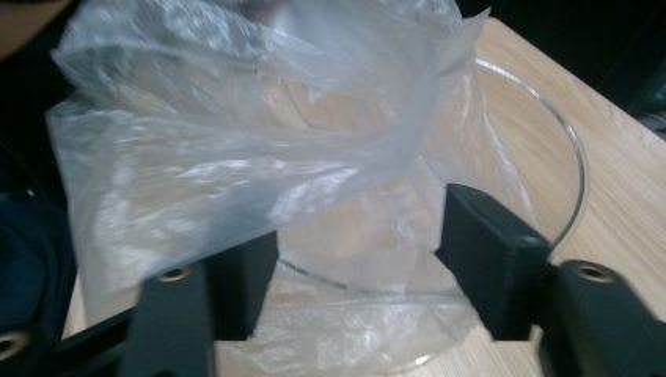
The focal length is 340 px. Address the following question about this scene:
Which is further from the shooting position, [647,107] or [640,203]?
[647,107]

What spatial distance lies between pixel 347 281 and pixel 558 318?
196mm

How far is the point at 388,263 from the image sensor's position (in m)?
0.259

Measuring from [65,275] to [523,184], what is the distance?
431 millimetres

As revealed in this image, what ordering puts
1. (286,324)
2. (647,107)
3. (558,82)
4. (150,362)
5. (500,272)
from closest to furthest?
(150,362), (500,272), (286,324), (558,82), (647,107)

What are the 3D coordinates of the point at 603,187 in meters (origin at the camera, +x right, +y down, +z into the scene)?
(0.264, 0.000, 0.329)

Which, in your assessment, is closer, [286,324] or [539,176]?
[286,324]

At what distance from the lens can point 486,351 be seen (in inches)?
9.44

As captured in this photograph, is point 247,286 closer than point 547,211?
Yes

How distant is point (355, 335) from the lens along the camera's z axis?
0.777 feet

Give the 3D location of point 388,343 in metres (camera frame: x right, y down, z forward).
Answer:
(0.040, 0.109, 0.240)

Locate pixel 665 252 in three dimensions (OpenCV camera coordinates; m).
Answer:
(0.277, 0.053, 0.282)

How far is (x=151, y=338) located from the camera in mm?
51

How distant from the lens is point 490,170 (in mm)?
353

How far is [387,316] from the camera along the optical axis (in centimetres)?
24.4

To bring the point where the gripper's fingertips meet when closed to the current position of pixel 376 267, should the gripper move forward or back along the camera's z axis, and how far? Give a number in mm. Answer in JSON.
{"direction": "forward", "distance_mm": 145}

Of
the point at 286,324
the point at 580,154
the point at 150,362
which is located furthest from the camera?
the point at 580,154

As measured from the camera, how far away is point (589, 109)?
406mm

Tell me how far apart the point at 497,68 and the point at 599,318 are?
1.561ft

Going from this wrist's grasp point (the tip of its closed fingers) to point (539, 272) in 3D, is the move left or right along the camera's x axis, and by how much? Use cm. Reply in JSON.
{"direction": "right", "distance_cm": 3.4}

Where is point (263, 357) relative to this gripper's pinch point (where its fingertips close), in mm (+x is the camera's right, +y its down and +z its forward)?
(-54, 104, 111)

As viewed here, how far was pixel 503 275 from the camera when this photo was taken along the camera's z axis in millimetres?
71

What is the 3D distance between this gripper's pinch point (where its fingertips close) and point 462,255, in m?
0.037

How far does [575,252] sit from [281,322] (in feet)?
0.816

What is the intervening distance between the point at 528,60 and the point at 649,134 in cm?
17.7

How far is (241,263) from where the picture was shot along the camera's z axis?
7.2cm

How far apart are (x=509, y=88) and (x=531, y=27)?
1.157m
